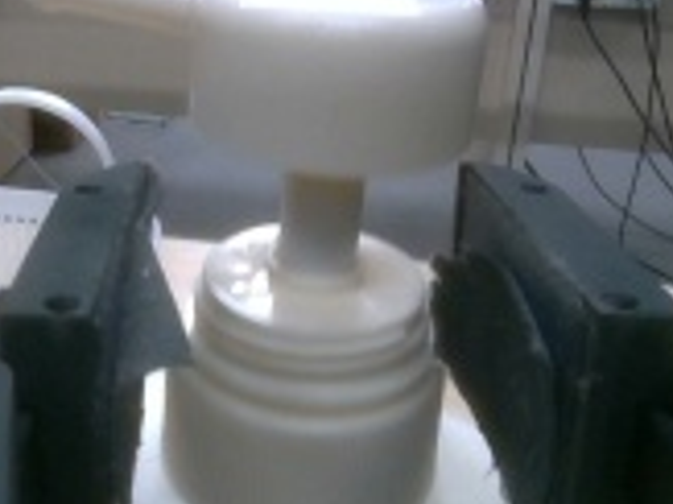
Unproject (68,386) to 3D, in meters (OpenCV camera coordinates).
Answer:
(-0.022, 0.011, 0.072)

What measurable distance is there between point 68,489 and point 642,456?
0.155 ft

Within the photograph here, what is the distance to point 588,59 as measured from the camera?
1.661 metres

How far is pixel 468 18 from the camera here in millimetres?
88

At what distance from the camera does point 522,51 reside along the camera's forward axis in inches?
65.92

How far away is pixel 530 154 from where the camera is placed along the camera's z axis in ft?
6.165

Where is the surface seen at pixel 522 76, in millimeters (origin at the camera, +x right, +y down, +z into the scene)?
(337, -327, 1694)

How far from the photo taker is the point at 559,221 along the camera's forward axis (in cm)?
9.2

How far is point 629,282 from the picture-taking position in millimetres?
81

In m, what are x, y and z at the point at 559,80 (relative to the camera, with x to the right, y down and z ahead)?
(0.403, -0.317, 1.691)

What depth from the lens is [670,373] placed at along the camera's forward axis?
0.078 meters

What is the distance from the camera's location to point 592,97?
66.68 inches

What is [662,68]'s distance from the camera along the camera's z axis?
1.654m
